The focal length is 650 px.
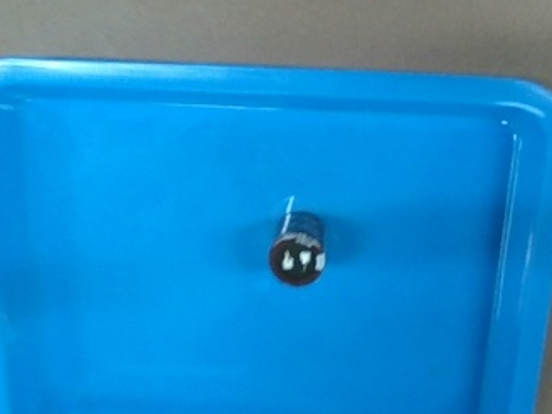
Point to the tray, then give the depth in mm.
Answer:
(258, 78), 338 mm

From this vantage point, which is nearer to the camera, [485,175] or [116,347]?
[485,175]

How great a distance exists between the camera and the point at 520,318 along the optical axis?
371 mm

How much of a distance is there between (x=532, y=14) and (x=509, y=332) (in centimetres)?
18.4

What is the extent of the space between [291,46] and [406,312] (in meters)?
0.173

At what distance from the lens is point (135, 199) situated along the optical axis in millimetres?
392

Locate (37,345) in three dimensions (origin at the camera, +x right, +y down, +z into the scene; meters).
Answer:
(-0.149, 0.088, 0.418)

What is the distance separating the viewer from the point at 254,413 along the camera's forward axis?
0.424m

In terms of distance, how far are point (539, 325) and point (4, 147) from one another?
32.4 centimetres

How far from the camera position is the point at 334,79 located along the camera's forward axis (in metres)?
0.335

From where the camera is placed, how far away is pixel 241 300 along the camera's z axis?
40.4 cm

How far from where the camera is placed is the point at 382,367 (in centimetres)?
40.9

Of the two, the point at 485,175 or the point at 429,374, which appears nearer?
the point at 485,175

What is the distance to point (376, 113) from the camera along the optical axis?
0.367 meters

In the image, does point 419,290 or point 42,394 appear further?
point 42,394

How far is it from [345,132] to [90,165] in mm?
150

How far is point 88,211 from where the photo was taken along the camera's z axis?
1.299 ft

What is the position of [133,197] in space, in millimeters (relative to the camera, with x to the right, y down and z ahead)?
(-83, -5, 392)
